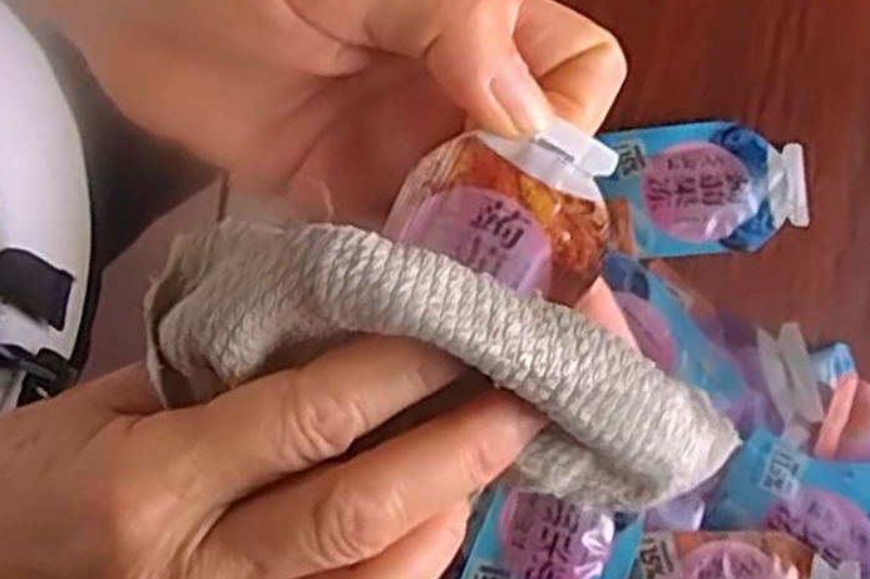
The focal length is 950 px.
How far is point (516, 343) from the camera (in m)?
0.19
